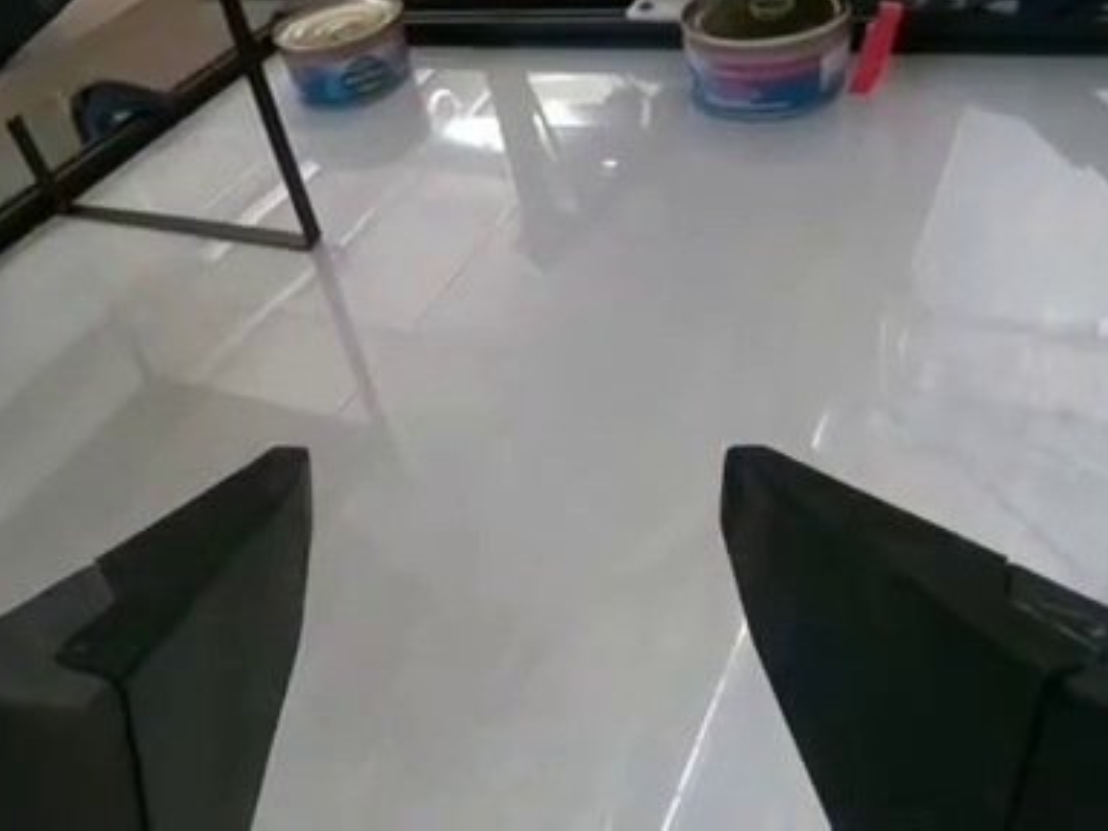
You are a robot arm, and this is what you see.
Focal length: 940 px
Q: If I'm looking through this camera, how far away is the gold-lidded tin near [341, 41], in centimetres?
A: About 58.3cm.
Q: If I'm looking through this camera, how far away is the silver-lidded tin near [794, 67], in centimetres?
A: About 45.8cm.
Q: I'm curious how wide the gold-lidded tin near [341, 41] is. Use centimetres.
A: About 7.6cm.
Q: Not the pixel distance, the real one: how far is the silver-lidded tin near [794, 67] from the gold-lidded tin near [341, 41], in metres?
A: About 0.271m.
